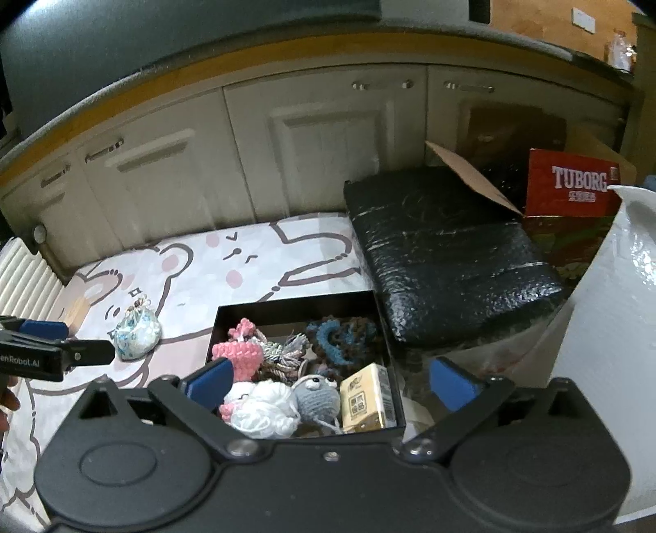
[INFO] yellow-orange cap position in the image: No yellow-orange cap in view.
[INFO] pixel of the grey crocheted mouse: x=318, y=395
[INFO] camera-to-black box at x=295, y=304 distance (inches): 14.8
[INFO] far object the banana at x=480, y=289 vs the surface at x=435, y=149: Not in view.
